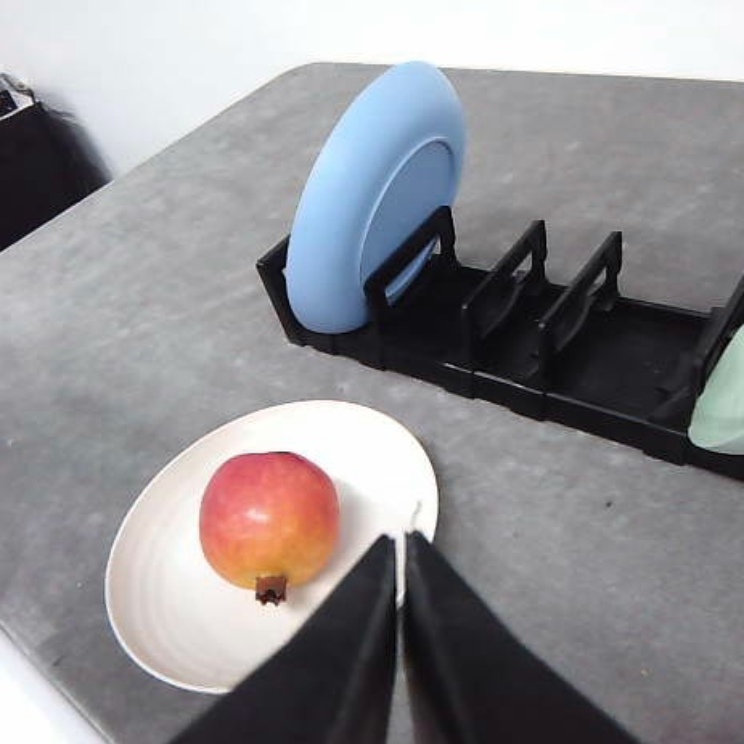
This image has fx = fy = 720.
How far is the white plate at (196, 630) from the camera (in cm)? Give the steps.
Actual span ≈ 20.1 cm
Opposite edges: (118, 635), (400, 425)
Span in the image = √((400 - 118)² + (635 - 425)²) = 352 px
Depth = focal length × actual span / span in the image = 720 × 20.1 / 352 = 41.1 cm
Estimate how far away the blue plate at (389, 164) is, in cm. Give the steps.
Actual span ≈ 18.2 cm
Opposite edges: (291, 306), (451, 84)
Span in the image = √((451 - 291)² + (306 - 84)²) = 274 px
Depth = focal length × actual span / span in the image = 720 × 18.2 / 274 = 47.8 cm
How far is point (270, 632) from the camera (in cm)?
39.7
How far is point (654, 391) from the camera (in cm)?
45.8
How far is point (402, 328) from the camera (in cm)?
54.9
